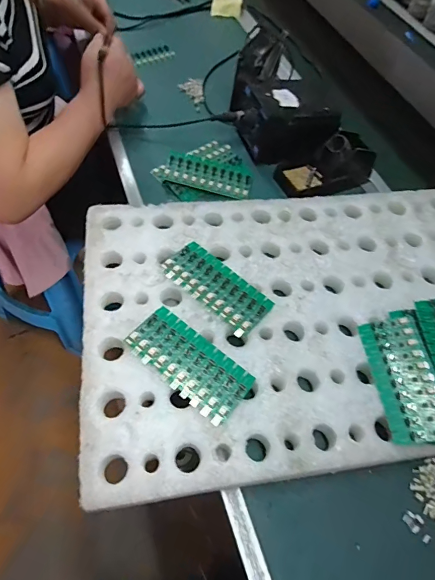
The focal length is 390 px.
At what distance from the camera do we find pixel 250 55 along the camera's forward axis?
64.3 cm

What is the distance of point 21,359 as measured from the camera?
4.110 ft

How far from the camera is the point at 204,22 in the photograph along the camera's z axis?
958mm

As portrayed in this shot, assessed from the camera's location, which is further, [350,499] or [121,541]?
[121,541]

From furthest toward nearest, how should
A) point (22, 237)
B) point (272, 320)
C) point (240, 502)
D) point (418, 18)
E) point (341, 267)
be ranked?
point (418, 18), point (22, 237), point (341, 267), point (272, 320), point (240, 502)

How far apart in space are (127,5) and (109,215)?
676 mm

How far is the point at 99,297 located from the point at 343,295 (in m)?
0.306

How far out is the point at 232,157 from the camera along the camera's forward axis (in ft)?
2.140

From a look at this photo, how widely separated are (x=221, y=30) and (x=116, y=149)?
0.563 metres

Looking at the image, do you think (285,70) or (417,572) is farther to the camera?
(285,70)

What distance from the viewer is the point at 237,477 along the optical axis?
1.202ft

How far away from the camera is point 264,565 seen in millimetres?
358

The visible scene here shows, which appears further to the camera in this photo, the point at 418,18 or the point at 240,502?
the point at 418,18

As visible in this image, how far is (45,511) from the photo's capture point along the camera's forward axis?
3.469 feet

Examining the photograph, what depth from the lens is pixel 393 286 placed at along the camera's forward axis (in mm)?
514

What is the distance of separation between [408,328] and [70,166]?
53.3cm

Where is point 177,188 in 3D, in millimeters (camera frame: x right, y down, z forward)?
(-63, -160, 607)

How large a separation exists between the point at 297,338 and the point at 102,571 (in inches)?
38.27

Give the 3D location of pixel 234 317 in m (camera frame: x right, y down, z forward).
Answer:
(0.020, 0.032, 0.450)

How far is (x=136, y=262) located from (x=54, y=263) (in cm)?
46.3

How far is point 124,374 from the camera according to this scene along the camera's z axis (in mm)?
408

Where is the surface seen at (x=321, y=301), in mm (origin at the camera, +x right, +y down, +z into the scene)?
(132, 14, 487)

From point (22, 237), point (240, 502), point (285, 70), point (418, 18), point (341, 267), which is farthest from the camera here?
point (418, 18)
